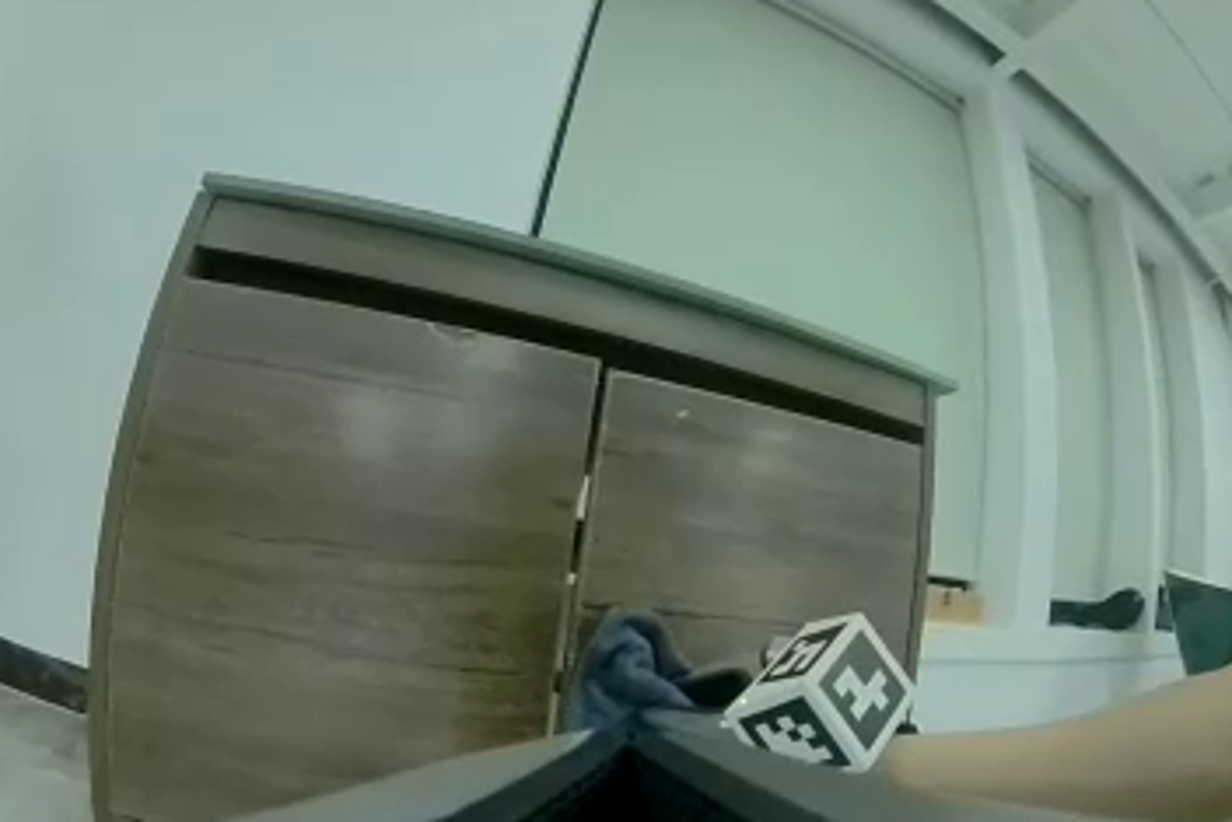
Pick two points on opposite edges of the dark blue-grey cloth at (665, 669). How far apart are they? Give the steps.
Physical size ≈ 12.7 cm
Edges: (582, 669), (740, 669)
Size in the image = 740 − 582 = 158 px
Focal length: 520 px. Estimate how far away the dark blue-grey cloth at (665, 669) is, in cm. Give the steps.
Depth = focal length × physical size / size in the image = 520 × 12.7 / 158 = 41.8 cm
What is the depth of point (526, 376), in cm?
42.3
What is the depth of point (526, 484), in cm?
41.6
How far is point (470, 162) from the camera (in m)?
0.992
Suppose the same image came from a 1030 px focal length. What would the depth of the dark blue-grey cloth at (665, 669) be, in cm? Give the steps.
Depth = focal length × physical size / size in the image = 1030 × 12.7 / 158 = 82.8 cm
